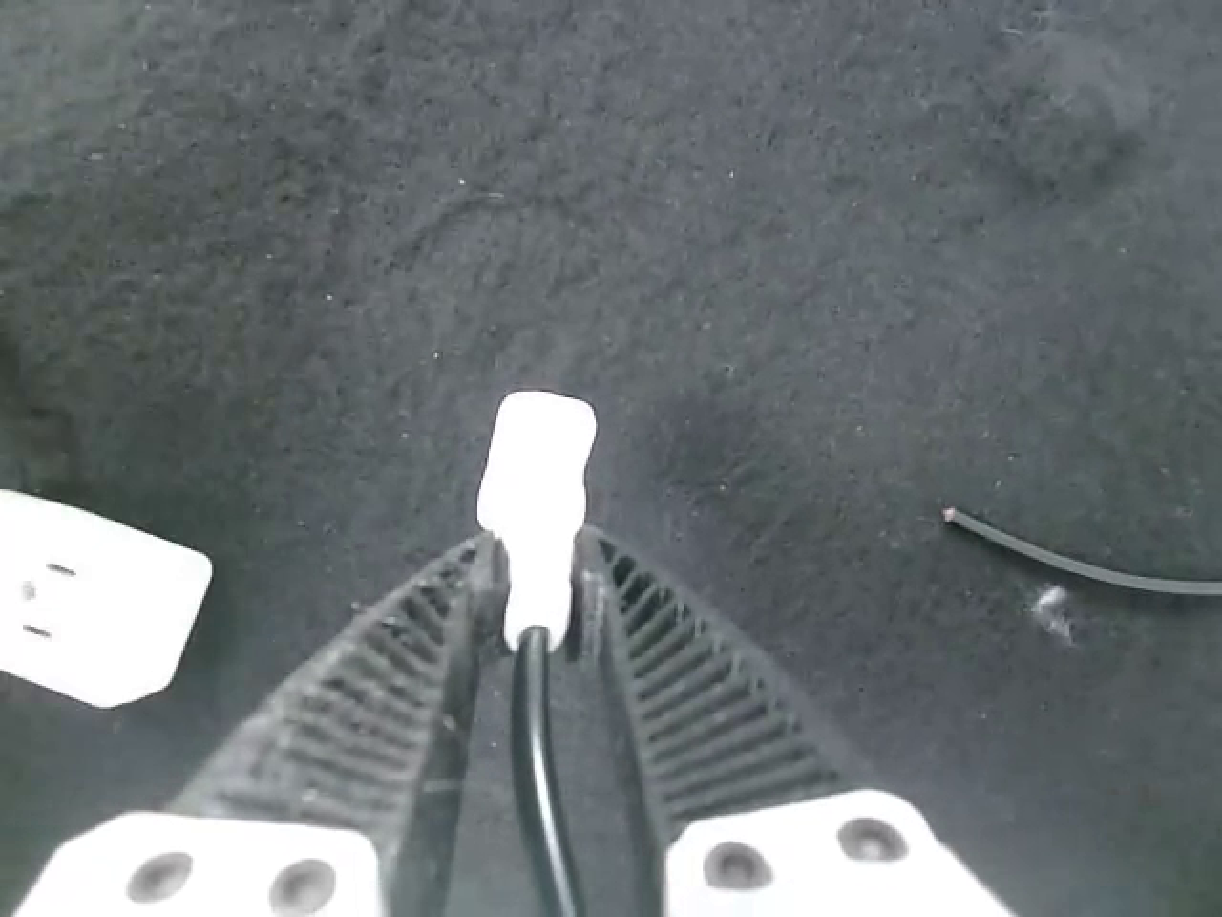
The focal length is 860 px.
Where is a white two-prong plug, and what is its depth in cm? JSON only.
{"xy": [535, 467], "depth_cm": 13.8}
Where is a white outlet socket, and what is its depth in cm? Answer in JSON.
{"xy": [84, 598], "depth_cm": 16.2}
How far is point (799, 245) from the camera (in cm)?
18.6
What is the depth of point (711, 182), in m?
0.187
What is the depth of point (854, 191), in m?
0.187
